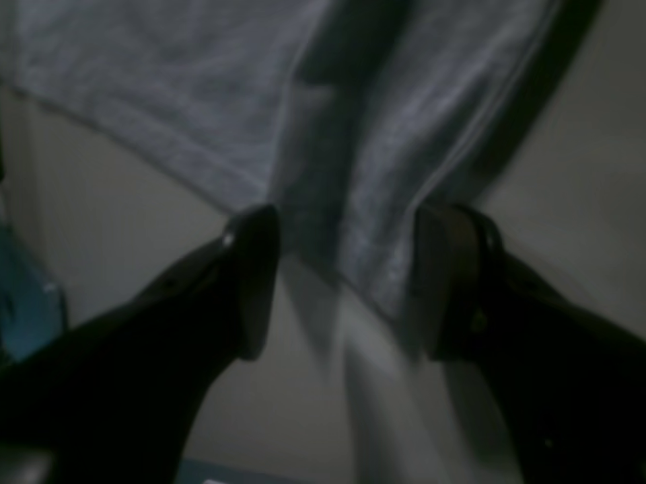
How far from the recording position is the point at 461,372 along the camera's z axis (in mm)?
112

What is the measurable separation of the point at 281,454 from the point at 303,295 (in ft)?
0.328

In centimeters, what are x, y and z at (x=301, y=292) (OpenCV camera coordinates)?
(-0.9, 2.1, 15.5)

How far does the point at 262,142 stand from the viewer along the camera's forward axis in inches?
6.00

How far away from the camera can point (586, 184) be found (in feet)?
0.260

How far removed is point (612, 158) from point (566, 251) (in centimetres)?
2.3

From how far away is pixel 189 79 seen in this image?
177 mm

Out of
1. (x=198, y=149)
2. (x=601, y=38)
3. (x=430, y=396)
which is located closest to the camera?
(x=601, y=38)

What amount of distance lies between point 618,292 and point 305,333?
0.116 meters

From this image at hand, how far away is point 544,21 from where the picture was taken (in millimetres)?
77

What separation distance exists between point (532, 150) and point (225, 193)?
0.132 m

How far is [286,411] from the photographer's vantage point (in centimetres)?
18.3

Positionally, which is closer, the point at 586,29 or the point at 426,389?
the point at 586,29

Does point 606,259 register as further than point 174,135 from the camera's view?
No

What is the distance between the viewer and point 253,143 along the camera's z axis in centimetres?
15.6

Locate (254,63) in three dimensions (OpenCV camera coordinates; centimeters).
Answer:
(-2.6, -7.0, 14.6)

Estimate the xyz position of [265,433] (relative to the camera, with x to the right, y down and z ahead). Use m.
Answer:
(-0.031, 0.104, 0.201)

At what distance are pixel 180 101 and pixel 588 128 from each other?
0.173 meters

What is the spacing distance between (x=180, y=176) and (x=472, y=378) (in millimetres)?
168

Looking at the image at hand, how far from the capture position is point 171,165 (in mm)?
202

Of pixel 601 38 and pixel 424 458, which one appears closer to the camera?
pixel 601 38

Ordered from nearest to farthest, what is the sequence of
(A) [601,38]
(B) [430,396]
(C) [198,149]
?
(A) [601,38], (B) [430,396], (C) [198,149]

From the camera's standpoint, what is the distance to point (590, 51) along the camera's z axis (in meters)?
0.074
